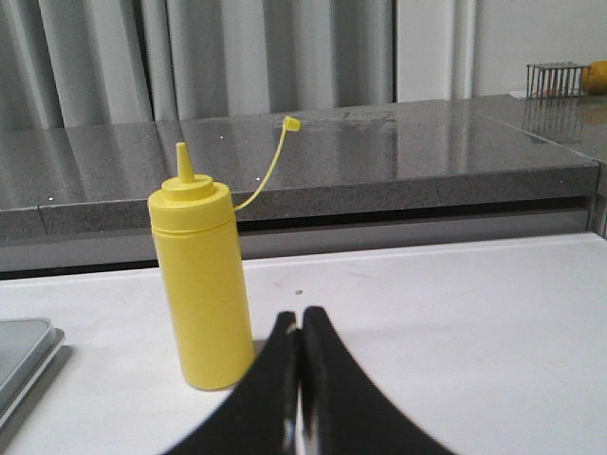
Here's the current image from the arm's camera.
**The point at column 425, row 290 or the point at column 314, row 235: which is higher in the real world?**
point at column 314, row 235

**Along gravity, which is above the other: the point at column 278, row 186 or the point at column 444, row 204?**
point at column 278, row 186

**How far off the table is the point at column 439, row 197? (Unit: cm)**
6.4

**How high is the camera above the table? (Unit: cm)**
28.6

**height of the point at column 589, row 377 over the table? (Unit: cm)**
0.0

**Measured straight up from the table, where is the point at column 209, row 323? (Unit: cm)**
7.9

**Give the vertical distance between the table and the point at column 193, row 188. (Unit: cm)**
18.0

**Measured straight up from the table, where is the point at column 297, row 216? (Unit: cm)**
5.5

